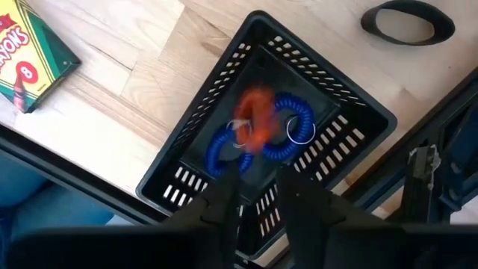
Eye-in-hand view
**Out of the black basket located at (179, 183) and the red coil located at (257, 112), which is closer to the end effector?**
The red coil.

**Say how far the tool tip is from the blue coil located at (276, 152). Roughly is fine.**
4 inches.

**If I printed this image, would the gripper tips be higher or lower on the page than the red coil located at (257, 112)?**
Lower.

